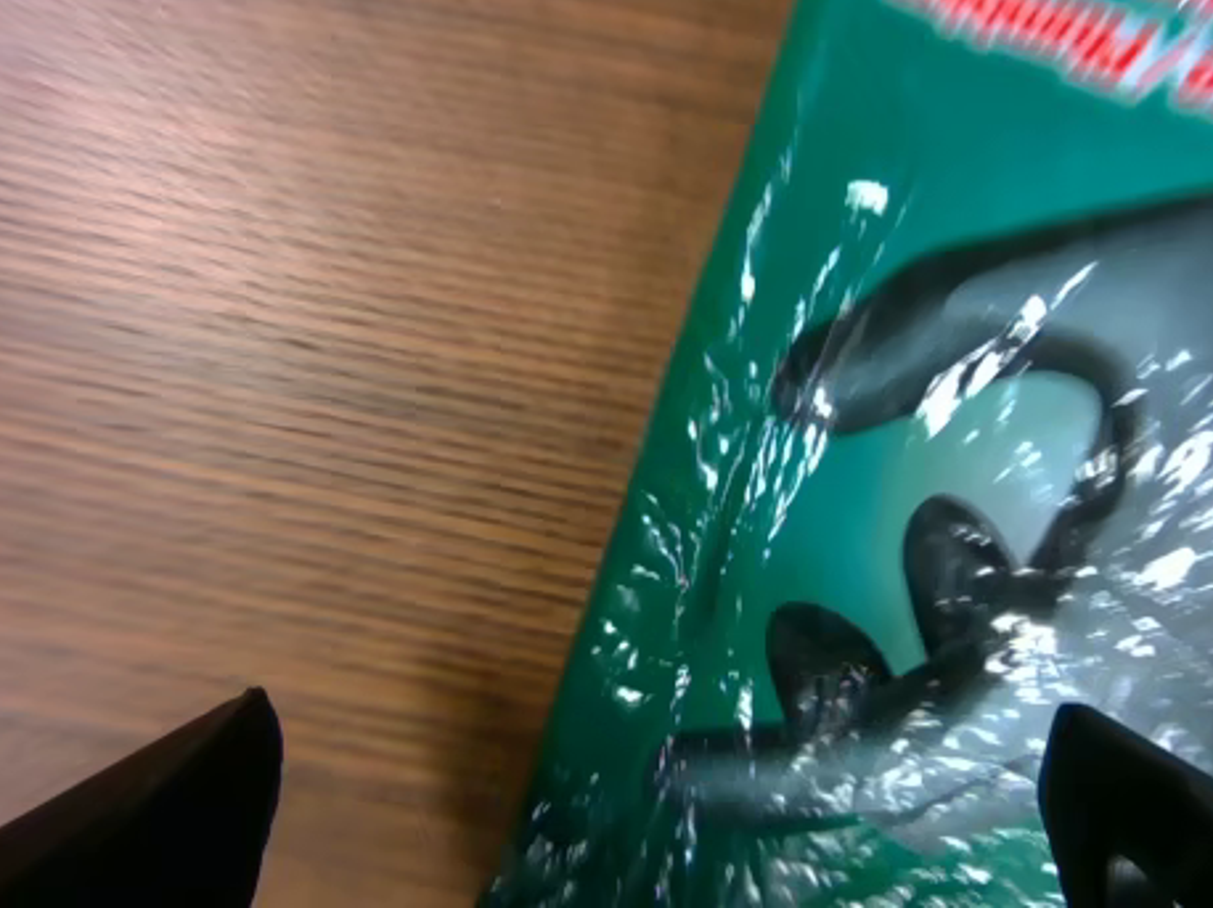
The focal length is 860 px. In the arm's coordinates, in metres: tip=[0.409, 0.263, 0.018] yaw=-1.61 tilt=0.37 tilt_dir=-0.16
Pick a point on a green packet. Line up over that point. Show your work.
Green packet: at (1079, 454)
Going straight down, the gripper lands at: (655, 686)
Gap right in the image ≈ 0.055 m
Gap up in the image ≈ 0.031 m
Image right, in the arm's axes = (cos(yaw), sin(yaw)) = (cos(-1.61), sin(-1.61)) = (-0.039, -0.999)
Image up, in the arm's axes = (-sin(yaw), cos(yaw)) = (0.999, -0.039)
Move = gap right × image right + gap up × image up = 0.055 × (-0.039, -0.999) + 0.031 × (0.999, -0.039) = (0.029, -0.056) m
Goal = tip + move = (0.409, 0.263) + (0.029, -0.056) = (0.438, 0.207) m
Length of the move = √(0.029² + (-0.056)²) = 0.063 m
Already lined up (within 0.02 m)? 0.063 ≥ 0.02, so no
